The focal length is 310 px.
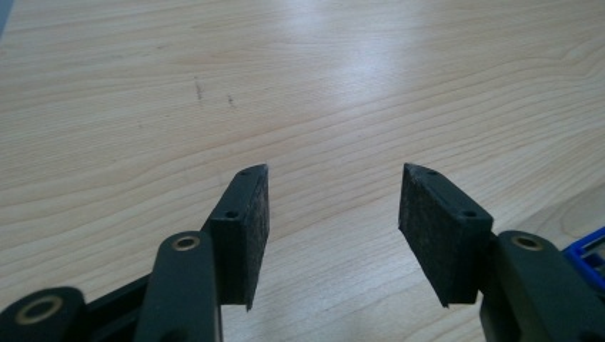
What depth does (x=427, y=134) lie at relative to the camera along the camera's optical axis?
21.1cm

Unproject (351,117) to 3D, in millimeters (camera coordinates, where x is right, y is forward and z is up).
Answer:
(35, 220, 38)

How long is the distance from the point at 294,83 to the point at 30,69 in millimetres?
212

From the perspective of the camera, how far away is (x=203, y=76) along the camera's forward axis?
0.807ft

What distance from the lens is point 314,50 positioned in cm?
27.2

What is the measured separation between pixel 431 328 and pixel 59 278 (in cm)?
17.5

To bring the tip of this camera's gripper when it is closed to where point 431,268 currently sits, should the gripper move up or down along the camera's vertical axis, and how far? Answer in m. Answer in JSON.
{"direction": "down", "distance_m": 0.019}

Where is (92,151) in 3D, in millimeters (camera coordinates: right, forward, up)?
(-134, 196, 12)

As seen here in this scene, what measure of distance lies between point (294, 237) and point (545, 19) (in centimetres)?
35.4

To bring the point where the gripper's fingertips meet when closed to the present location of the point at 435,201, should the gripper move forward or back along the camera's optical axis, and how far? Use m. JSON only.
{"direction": "back", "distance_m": 0.033}

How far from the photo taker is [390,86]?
243 mm

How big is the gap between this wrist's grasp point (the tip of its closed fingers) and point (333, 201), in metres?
0.07

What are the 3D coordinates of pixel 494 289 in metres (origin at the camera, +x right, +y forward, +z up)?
(0.042, 0.067, -0.026)

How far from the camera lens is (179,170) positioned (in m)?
0.19

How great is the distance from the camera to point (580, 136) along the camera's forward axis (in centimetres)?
21.2

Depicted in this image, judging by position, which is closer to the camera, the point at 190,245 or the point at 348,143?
the point at 190,245

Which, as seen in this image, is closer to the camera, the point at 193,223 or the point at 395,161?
the point at 193,223

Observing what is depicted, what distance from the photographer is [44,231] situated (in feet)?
0.53

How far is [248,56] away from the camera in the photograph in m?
0.27

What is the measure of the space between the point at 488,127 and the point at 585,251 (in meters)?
0.12

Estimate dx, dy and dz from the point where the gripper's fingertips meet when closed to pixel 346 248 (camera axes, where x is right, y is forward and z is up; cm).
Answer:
(1.3, 4.6, -3.2)

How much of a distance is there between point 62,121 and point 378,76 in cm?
23.5

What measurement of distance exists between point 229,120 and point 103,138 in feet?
0.27

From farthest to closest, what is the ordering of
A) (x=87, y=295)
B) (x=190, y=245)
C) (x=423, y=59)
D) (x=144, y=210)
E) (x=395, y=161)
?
(x=423, y=59) > (x=395, y=161) > (x=144, y=210) > (x=87, y=295) > (x=190, y=245)

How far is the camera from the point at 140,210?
17.1 centimetres

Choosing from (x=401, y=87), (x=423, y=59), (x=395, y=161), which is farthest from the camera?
(x=423, y=59)

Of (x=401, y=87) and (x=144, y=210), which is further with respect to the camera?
(x=401, y=87)
